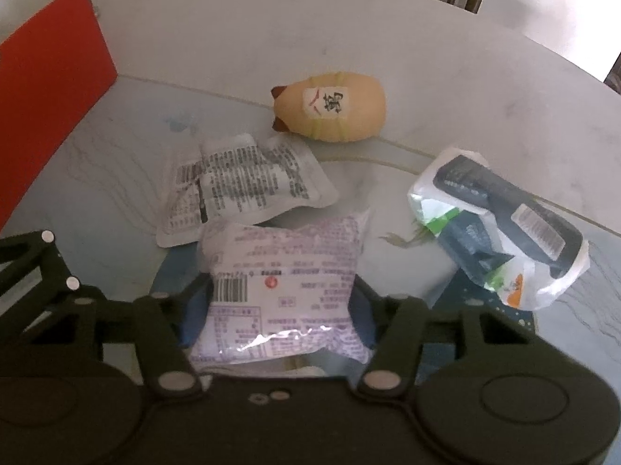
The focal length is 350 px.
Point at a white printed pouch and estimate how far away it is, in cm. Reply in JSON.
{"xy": [242, 184], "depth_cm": 21.0}
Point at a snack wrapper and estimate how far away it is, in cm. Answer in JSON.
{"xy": [500, 226], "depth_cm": 14.5}
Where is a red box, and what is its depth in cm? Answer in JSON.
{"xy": [8, 123], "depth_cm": 19.4}
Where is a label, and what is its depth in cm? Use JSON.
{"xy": [331, 107], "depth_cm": 20.9}
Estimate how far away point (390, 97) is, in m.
0.273
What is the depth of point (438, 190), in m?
0.170
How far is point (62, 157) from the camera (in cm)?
24.7
